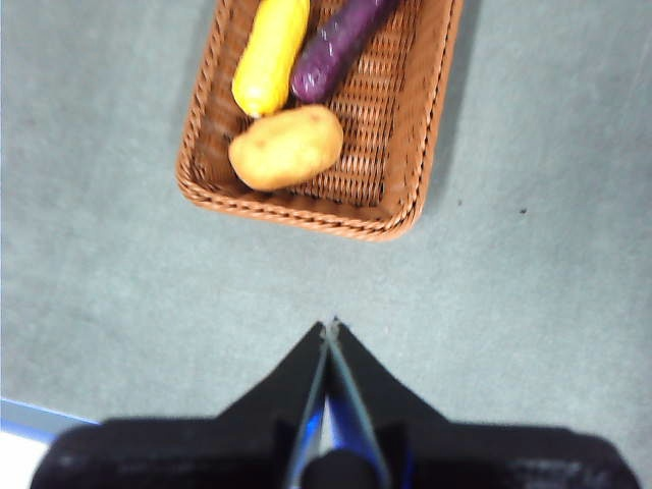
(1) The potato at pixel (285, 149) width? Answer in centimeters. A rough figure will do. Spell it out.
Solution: Six centimetres.
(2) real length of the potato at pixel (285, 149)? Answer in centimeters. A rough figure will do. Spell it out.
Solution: Nine centimetres.
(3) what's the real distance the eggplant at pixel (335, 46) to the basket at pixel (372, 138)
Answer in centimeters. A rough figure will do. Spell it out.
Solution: Eight centimetres.
